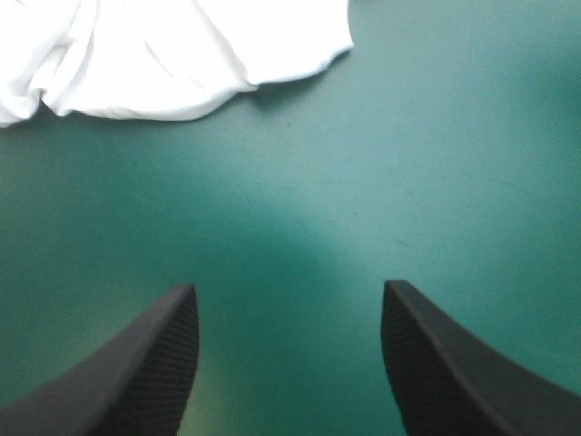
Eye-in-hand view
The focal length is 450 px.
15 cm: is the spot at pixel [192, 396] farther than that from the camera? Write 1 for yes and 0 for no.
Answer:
1
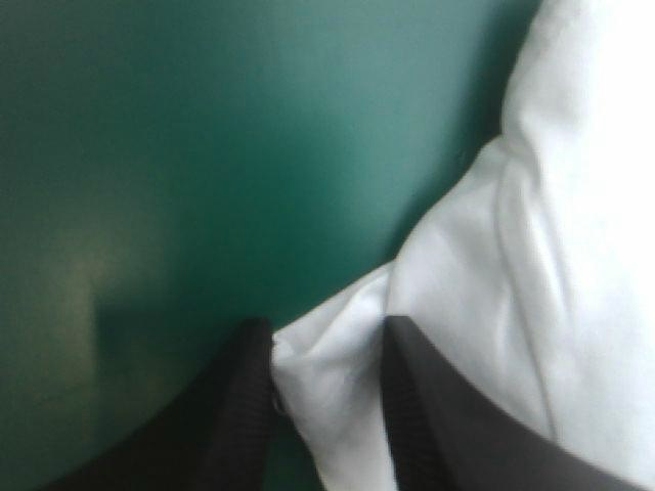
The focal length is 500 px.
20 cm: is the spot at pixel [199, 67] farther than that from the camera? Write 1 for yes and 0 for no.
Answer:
0
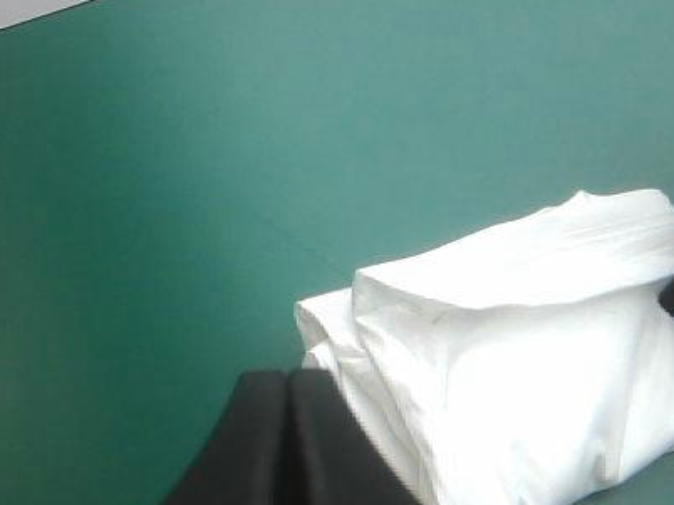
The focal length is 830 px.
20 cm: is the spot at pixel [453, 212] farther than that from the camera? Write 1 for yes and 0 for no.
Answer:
1
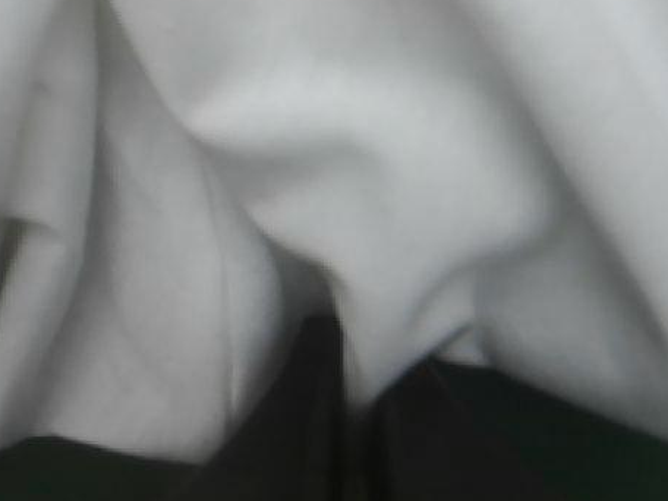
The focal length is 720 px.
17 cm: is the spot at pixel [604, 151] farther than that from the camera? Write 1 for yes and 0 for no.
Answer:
0
